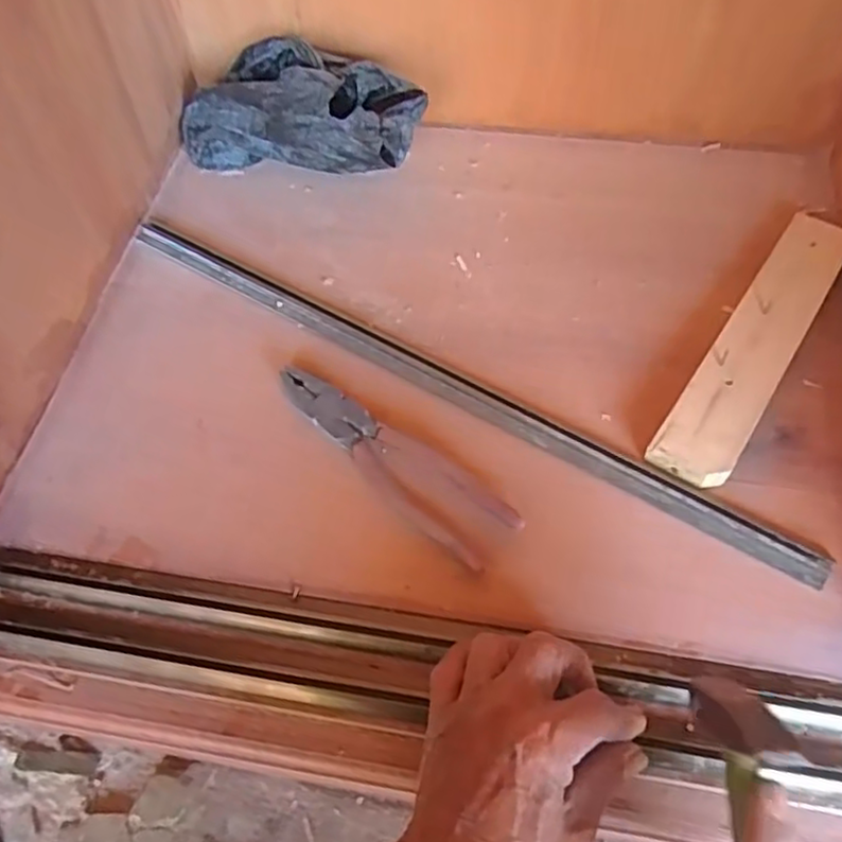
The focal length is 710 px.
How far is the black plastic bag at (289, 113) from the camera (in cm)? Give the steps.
Edges: (185, 104), (425, 110)
Actual size ≈ 20.4 cm
Apparent size = sqrt((425 - 185)^2 + (110 - 104)^2) = 240 px
Distance from the camera = focal length * actual size / apparent size = 710 * 20.4 / 240 = 60.3 cm
